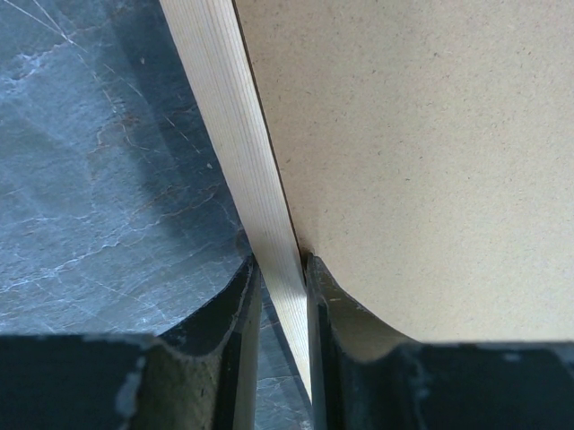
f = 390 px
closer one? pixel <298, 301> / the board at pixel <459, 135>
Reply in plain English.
From the camera's viewpoint, the closer of pixel <298, 301> and the board at pixel <459, 135> is the board at pixel <459, 135>.
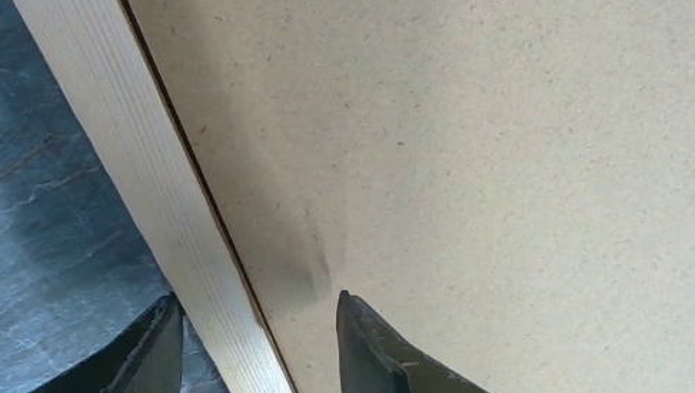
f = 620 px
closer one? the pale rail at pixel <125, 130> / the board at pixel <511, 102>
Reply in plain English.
From the camera's viewpoint, the closer of the pale rail at pixel <125, 130> and the board at pixel <511, 102> is the pale rail.
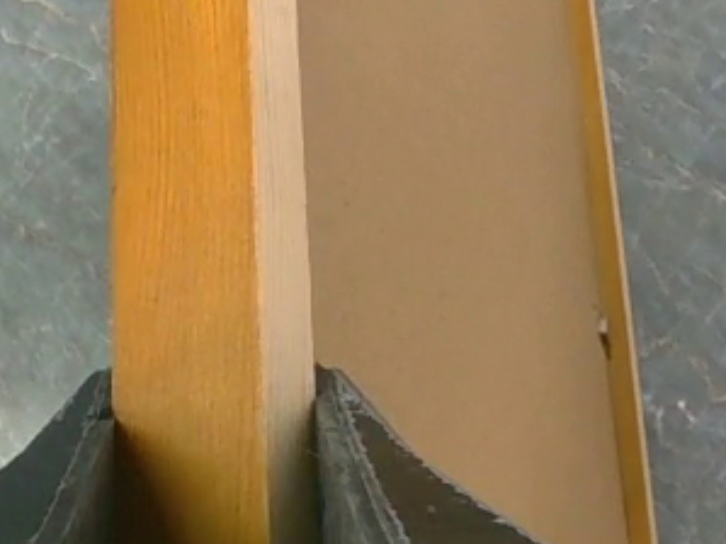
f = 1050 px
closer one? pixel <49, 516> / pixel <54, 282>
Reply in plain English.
From the camera's viewpoint, the closer of pixel <49, 516> and pixel <54, 282> is pixel <49, 516>.
